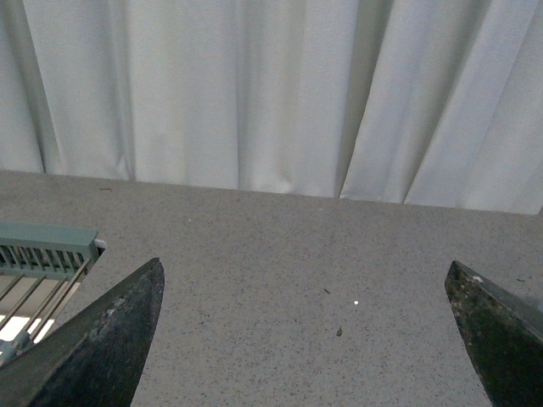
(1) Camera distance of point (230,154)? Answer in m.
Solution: about 0.628 m
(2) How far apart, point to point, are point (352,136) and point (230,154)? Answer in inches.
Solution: about 8.8 in
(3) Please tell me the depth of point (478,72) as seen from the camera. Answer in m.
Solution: about 0.514 m
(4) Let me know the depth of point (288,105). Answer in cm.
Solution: about 57.5 cm
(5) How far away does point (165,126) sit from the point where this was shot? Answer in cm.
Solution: about 60.8 cm
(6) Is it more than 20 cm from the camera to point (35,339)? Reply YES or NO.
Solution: YES
